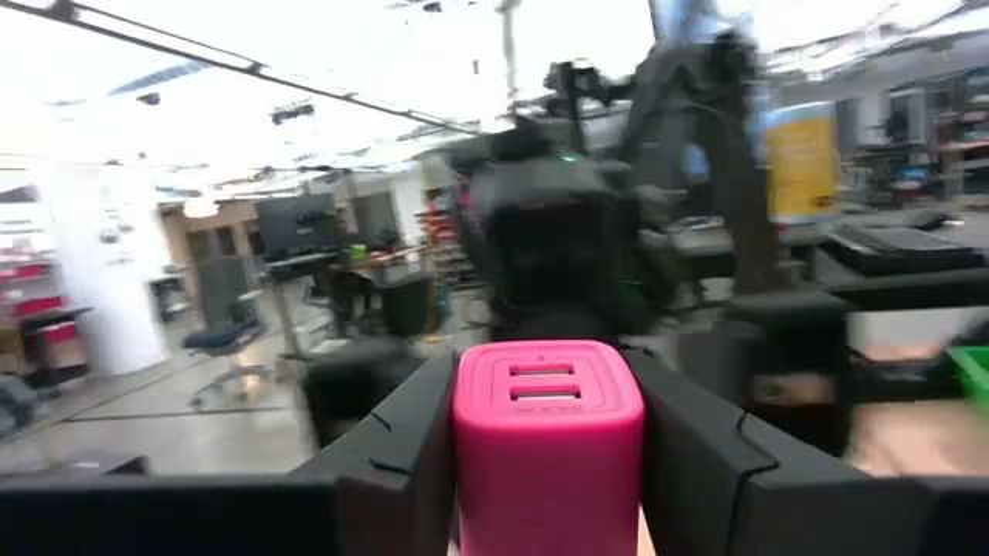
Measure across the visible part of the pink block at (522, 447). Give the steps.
True size ≈ 2.8 cm
Opposite edges: (455, 447), (642, 447)
Size in pixels = 642 − 455 = 187 px
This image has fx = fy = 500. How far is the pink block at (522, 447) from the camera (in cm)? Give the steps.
Depth = focal length × true size / size in pixels = 500 × 2.8 / 187 = 7.5 cm
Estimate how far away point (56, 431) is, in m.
3.594
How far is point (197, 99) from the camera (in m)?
4.241
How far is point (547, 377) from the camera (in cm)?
8.2
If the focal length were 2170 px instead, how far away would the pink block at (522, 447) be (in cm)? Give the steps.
Depth = focal length × true size / size in pixels = 2170 × 2.8 / 187 = 32.5 cm
